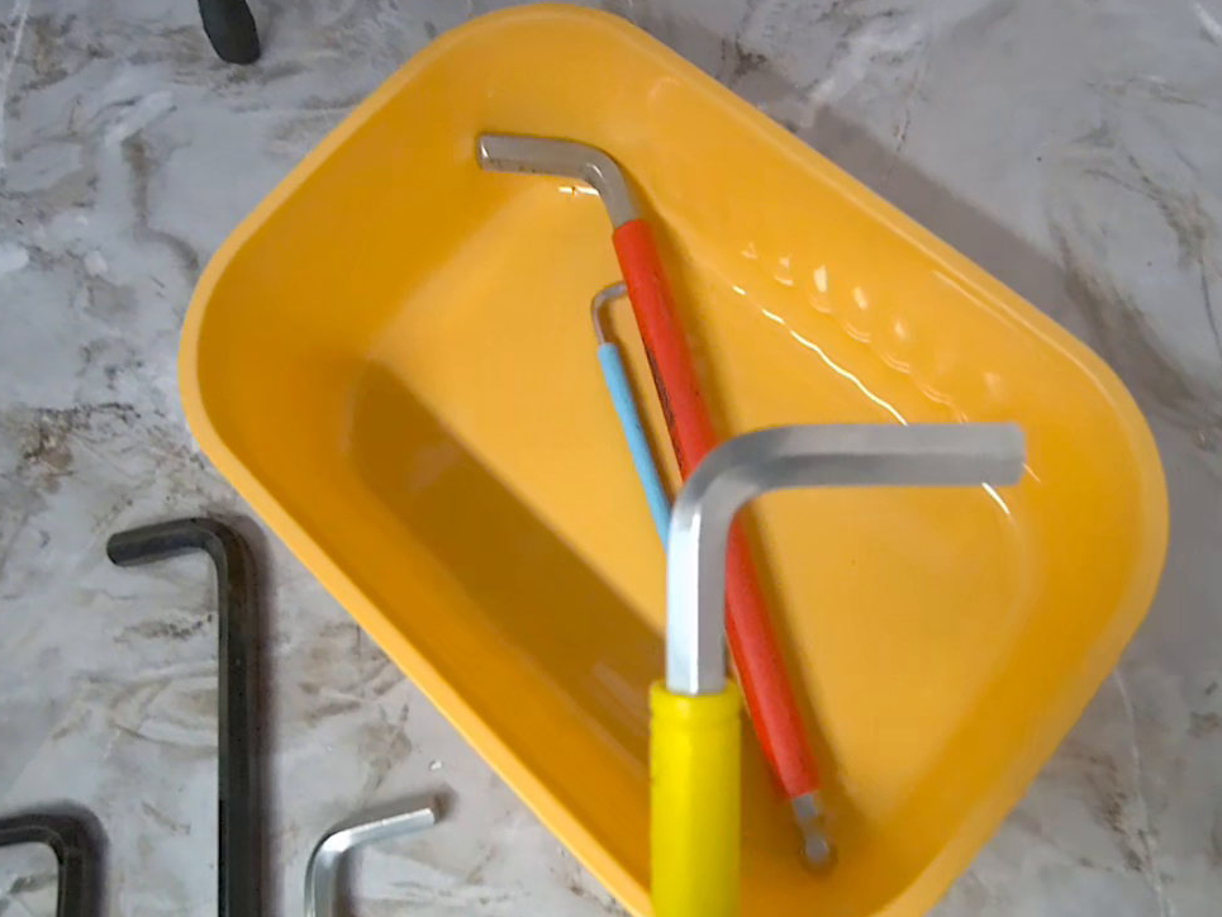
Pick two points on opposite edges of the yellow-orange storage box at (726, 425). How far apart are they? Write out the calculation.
Real size ≈ 17.0 cm
Edges: (441, 710), (924, 228)
Size in pixels = √((924 - 441)² + (710 - 228)²) = 682 px
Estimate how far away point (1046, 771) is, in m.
0.244
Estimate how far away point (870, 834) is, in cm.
23.5
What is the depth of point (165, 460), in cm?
29.7
